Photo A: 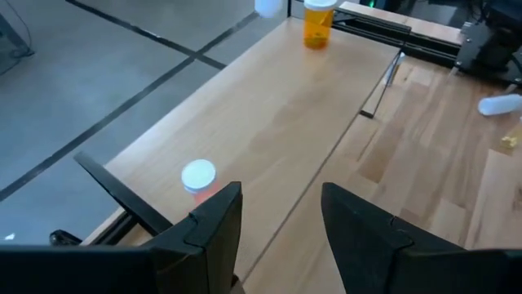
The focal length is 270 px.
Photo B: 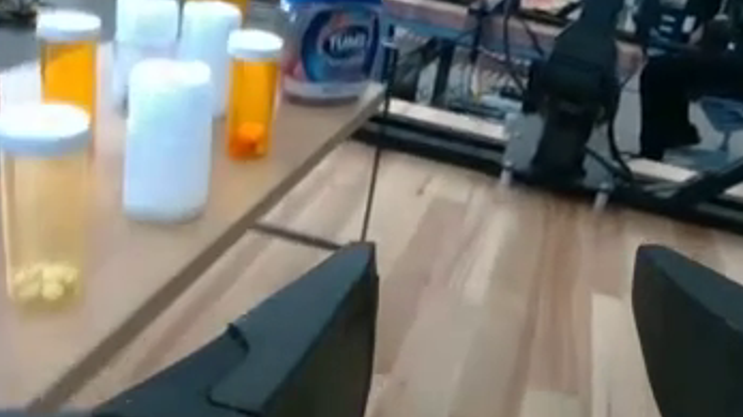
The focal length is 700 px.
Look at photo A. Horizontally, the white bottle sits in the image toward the right.
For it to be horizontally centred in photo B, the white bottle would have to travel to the right.
